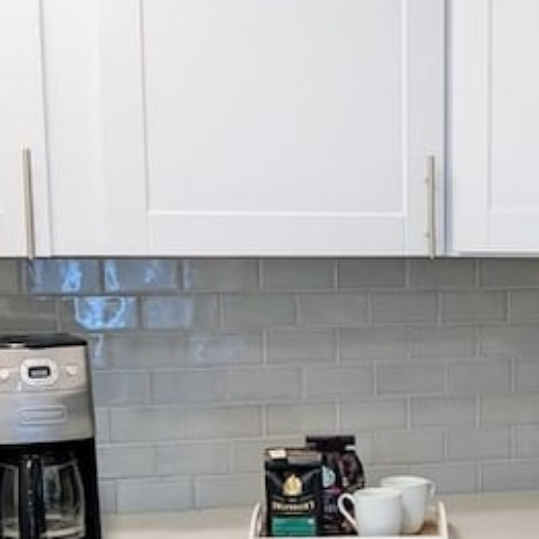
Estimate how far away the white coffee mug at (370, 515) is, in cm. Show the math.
Edges: (339, 510), (403, 510)
Actual size: about 10.6 cm
Apparent size = 403 - 339 = 64 px
Focal length: about 1330 px
Depth = focal length * actual size / apparent size = 1330 * 10.6 / 64 = 220.3 cm
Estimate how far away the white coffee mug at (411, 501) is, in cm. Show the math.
Edges: (406, 475), (406, 535)
Actual size: about 10.2 cm
Apparent size = 535 - 475 = 60 px
Depth = focal length * actual size / apparent size = 1330 * 10.2 / 60 = 226.1 cm
